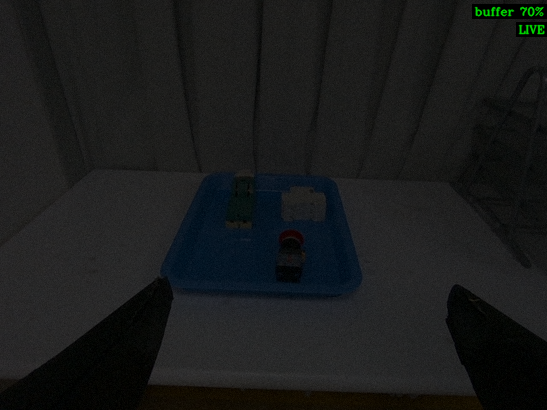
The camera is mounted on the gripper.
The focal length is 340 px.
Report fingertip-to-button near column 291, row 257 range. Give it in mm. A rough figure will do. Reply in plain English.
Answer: The button near column 291, row 257 is located 364 mm from the end effector's fingertips.
